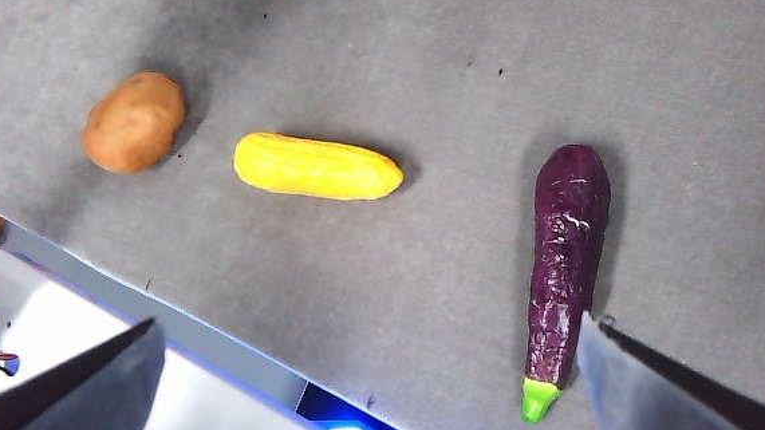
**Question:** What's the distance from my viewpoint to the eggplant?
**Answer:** Estimated at 13.8 inches.

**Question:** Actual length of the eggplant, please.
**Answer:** 6.0 inches, roughly.

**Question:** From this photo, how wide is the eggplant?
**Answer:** About 1.4 inches across.

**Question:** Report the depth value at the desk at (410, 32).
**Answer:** Roughly 18.2 inches from the viewpoint.

